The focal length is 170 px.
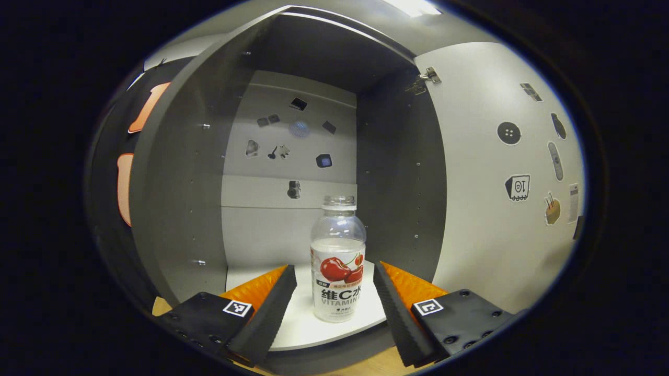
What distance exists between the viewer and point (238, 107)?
0.289 m

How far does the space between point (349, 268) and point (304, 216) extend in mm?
222

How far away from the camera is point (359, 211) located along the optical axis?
0.433m

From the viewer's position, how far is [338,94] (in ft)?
1.445

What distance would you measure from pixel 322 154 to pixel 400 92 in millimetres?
271

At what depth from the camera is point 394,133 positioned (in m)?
0.346

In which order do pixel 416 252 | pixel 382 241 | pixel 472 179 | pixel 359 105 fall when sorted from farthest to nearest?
pixel 359 105 > pixel 382 241 > pixel 416 252 > pixel 472 179

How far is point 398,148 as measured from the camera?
0.337 metres

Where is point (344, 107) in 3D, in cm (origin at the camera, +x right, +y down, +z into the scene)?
(3.3, -28.4, 44.5)

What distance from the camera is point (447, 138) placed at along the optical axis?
0.756 feet

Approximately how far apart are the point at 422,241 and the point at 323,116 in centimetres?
40.9

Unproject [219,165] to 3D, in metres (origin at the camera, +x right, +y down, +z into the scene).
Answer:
(-0.202, -0.050, 0.245)

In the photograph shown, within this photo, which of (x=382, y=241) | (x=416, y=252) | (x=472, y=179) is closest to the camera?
(x=472, y=179)

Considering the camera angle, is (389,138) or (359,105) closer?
(389,138)

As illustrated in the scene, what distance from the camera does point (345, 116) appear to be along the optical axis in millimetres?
444

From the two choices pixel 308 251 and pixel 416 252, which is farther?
pixel 308 251

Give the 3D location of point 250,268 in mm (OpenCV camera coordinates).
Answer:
(-176, 190, 289)

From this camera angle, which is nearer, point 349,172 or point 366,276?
point 366,276

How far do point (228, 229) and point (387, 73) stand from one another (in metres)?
0.578

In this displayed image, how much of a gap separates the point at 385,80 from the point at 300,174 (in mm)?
384

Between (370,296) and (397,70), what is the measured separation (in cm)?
58.3

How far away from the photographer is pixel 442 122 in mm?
234

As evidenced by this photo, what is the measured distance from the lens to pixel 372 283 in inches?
10.49
